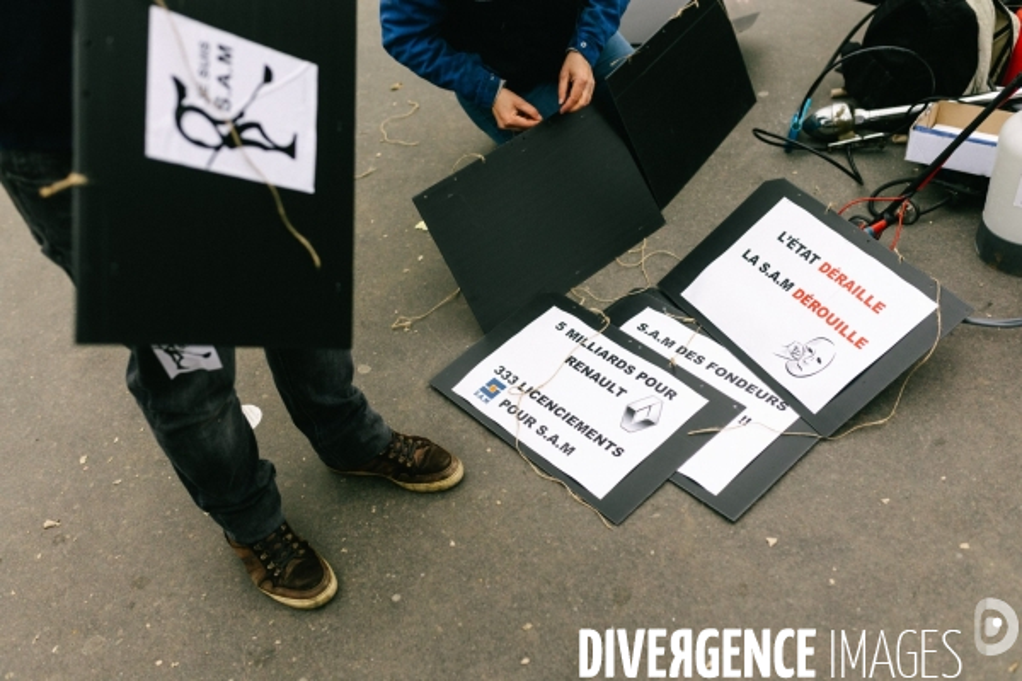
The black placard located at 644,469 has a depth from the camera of 265 centimeters.
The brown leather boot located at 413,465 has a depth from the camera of 266 centimeters.
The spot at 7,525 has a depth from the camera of 276 centimeters.
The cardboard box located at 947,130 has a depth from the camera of 307 centimeters.
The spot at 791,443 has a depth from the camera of 265 centimeters.
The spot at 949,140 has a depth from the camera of 306 centimeters.
